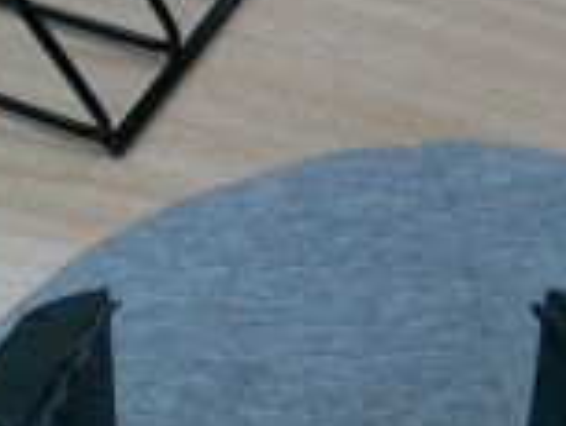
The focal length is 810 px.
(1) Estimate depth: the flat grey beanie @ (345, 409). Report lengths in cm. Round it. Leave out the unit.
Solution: 15
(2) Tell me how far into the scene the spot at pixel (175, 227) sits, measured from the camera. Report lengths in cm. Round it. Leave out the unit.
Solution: 17
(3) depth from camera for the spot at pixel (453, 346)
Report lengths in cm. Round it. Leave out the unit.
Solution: 16
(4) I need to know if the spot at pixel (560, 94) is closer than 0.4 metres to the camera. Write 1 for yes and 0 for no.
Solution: 1
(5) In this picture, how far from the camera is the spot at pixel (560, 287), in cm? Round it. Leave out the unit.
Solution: 16
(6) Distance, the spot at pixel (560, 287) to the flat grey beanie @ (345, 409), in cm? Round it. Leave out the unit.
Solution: 5
